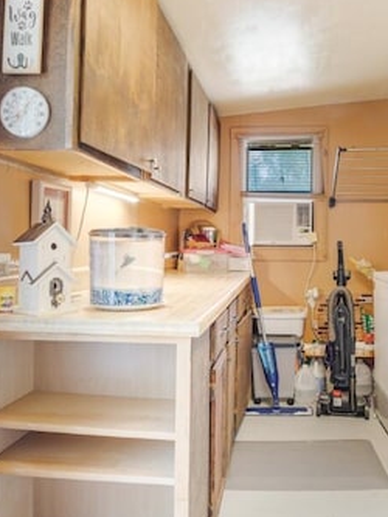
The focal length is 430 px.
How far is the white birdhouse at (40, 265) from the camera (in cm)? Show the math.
Edge pixels: (47, 203), (52, 312)
Actual size ≈ 32.7 cm
Apparent size = √((52 − 47)² + (312 − 203)²) = 109 px
Depth = focal length × actual size ÷ apparent size = 430 × 32.7 ÷ 109 = 129.0 cm
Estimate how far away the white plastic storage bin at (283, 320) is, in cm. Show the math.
Edge pixels: (262, 322), (304, 322)
Actual size ≈ 31.8 cm
Apparent size = 304 − 262 = 42 px
Depth = focal length × actual size ÷ apparent size = 430 × 31.8 ÷ 42 = 325.6 cm
